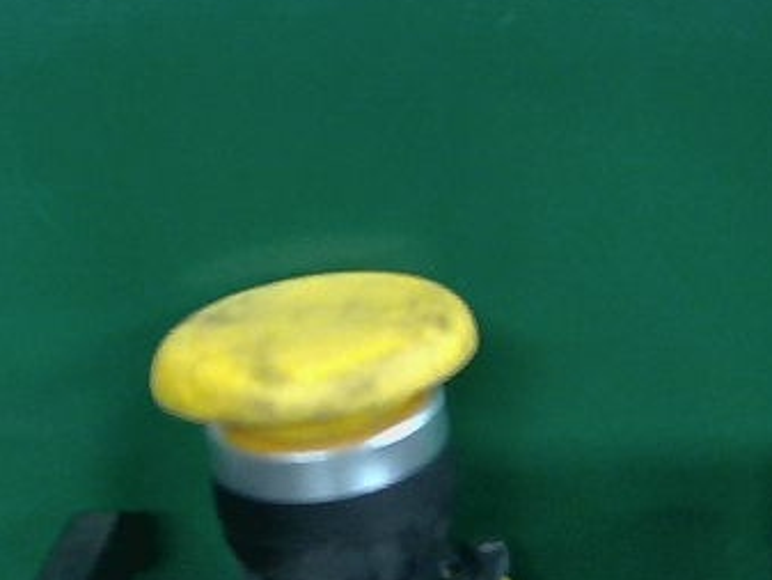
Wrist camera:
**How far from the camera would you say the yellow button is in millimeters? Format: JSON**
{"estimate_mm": 121}

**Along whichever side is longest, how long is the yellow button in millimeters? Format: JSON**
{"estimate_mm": 40}

